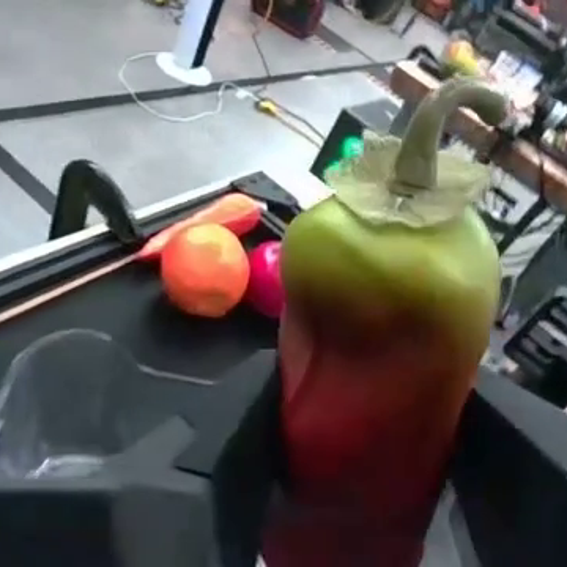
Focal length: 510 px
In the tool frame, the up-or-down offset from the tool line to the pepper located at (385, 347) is 1 in up.
